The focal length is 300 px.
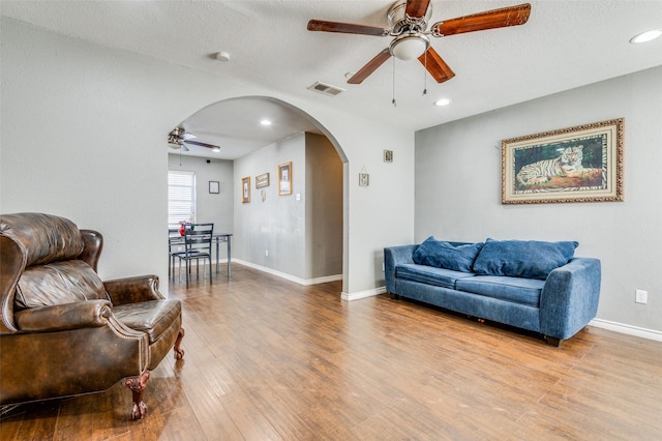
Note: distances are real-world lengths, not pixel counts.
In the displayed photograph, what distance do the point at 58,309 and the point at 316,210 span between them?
12.4 ft

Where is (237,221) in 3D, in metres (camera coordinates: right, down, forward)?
(-2.26, 0.01, 7.28)

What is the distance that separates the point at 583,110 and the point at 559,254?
1.52 m

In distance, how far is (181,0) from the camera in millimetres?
1882

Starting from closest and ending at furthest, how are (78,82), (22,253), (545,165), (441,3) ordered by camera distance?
(22,253), (441,3), (78,82), (545,165)

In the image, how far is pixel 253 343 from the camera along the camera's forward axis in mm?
2625

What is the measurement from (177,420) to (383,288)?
319 centimetres

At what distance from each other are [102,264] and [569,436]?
10.5 feet

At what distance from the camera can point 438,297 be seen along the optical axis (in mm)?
3412

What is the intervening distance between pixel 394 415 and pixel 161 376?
158 centimetres

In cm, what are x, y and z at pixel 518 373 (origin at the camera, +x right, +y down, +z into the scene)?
(132, 108, 213)

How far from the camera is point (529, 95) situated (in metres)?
3.35

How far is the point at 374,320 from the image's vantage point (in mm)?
3209

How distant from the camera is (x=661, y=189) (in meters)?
2.69

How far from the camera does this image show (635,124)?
9.25 ft

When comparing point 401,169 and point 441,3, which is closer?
point 441,3

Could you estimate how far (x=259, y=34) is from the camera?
2.23 m

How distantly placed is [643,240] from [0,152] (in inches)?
205

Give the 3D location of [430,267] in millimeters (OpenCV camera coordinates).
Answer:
(1253, 591, 3783)

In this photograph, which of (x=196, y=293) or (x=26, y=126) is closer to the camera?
(x=26, y=126)

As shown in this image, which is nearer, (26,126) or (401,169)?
(26,126)

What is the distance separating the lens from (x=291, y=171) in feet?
17.3

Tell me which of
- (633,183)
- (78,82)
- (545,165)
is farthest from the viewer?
(545,165)
